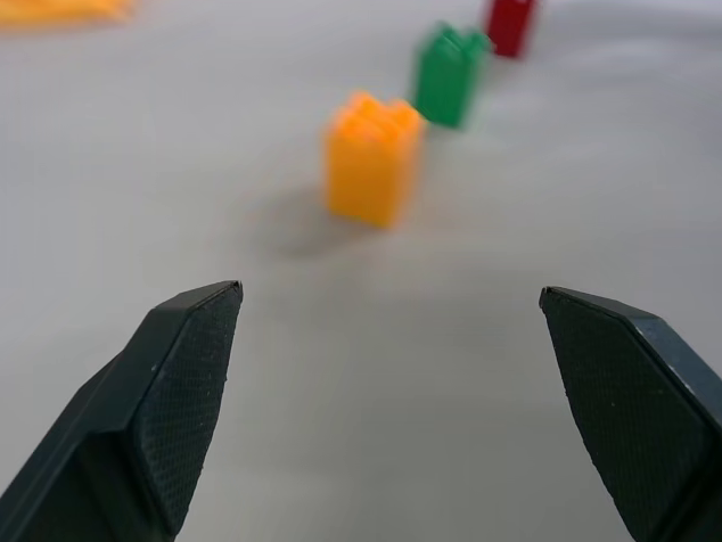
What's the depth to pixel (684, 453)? Approx. 6.0 centimetres.
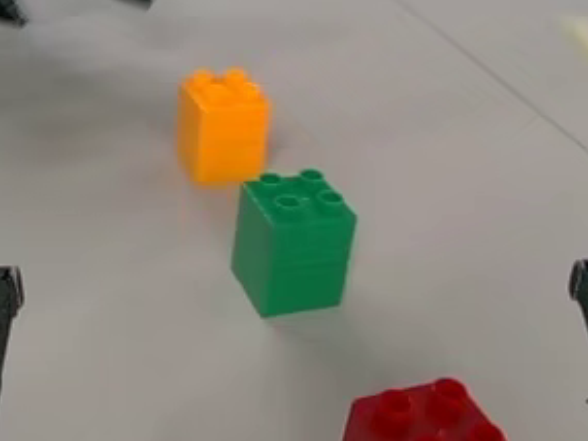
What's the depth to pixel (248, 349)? Approx. 27.1 centimetres.
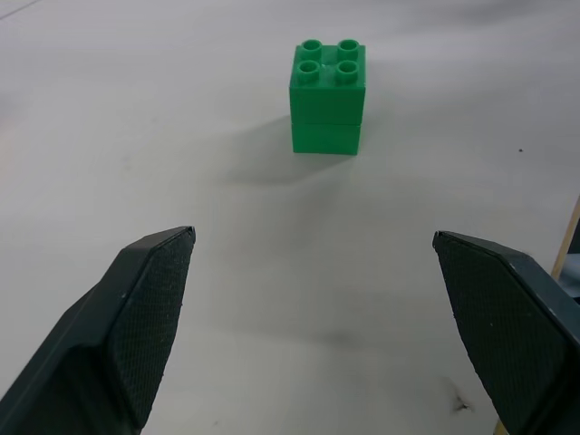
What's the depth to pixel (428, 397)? Approx. 10.3 centimetres.
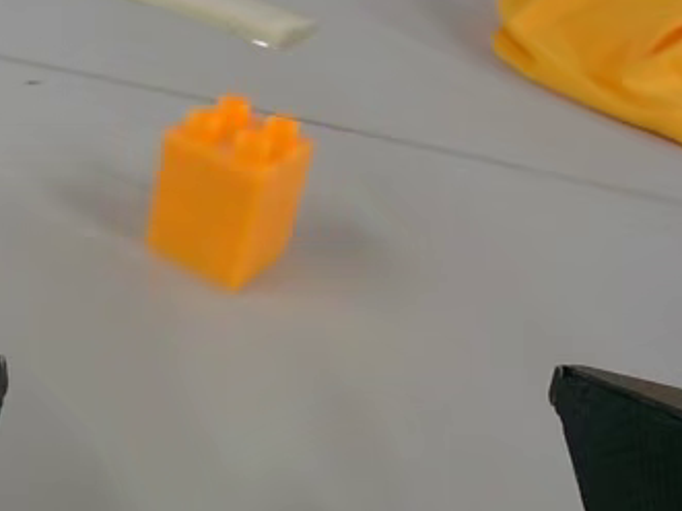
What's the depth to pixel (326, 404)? Approx. 18.6 centimetres.
